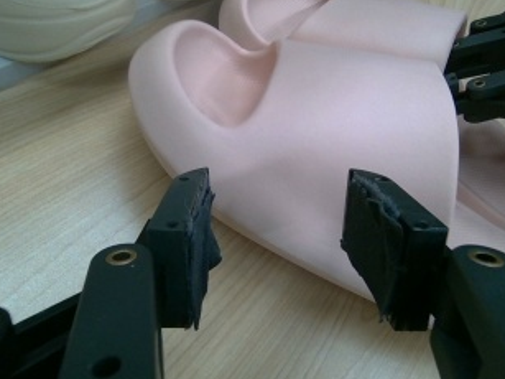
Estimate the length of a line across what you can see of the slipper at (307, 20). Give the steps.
True size ≈ 13.1 cm
Opposite edges: (221, 12), (457, 36)
Size in pixels = √((457 - 221)² + (36 - 12)²) = 237 px
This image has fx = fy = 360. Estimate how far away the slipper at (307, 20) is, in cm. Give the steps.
Depth = focal length · true size / size in pixels = 360 · 13.1 / 237 = 19.9 cm
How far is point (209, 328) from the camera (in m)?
0.162
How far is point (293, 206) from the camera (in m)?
0.150
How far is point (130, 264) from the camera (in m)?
0.070
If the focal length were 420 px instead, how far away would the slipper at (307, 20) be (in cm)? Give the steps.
Depth = focal length · true size / size in pixels = 420 · 13.1 / 237 = 23.2 cm
